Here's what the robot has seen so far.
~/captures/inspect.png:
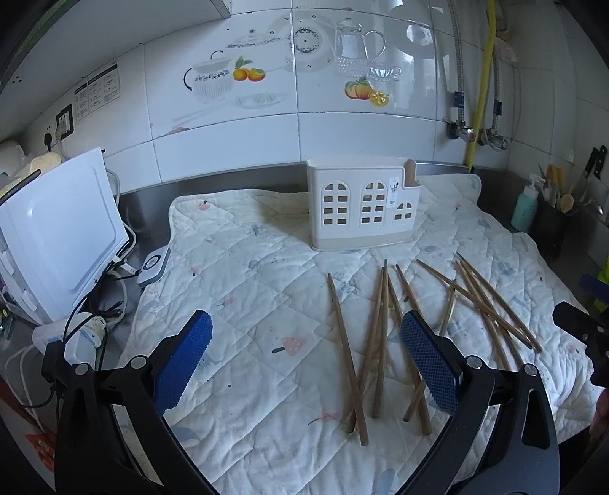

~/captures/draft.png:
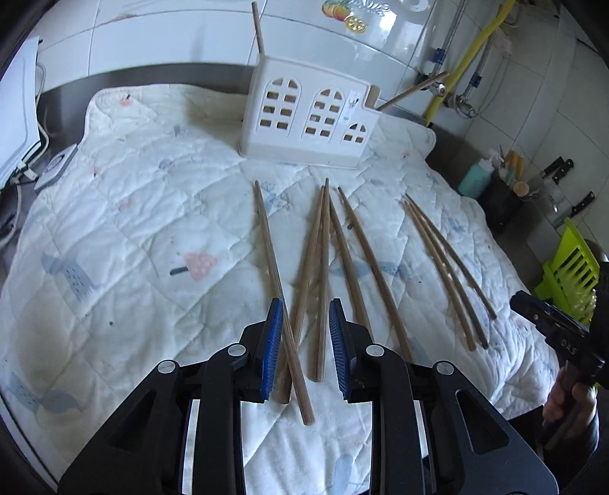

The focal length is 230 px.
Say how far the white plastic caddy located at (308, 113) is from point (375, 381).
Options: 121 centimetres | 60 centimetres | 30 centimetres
30 centimetres
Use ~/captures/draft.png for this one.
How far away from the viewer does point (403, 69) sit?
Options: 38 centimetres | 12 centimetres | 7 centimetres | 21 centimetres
38 centimetres
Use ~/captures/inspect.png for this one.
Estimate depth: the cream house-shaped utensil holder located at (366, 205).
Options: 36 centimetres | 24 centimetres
36 centimetres
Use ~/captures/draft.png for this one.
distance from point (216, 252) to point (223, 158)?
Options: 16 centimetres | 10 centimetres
16 centimetres
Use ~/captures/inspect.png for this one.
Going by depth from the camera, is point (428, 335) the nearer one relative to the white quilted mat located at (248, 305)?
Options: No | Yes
Yes
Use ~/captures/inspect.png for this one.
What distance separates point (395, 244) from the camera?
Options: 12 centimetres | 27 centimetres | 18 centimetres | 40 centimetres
40 centimetres
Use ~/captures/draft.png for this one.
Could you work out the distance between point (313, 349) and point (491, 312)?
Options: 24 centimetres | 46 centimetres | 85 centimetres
24 centimetres
